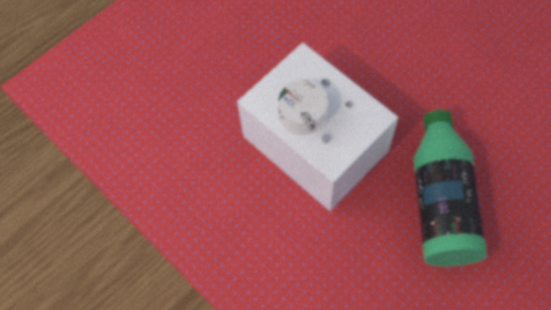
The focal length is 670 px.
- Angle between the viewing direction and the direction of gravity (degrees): 25
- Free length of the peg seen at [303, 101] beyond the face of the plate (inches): 1.0
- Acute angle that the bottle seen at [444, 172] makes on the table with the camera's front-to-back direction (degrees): 4
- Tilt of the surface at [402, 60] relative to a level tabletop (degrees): 0
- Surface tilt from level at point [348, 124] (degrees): 0
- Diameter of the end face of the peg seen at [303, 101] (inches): 1.9
